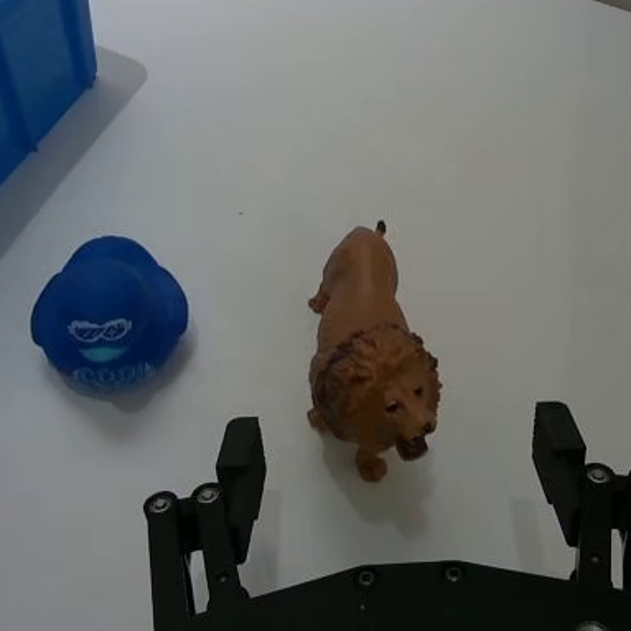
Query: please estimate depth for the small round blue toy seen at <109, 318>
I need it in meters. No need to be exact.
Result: about 0.19 m
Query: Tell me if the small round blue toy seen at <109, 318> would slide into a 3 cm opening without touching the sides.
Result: nope
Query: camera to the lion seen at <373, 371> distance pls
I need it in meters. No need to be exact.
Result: about 0.16 m
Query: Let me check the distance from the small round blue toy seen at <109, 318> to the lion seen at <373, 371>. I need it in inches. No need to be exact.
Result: about 3 in
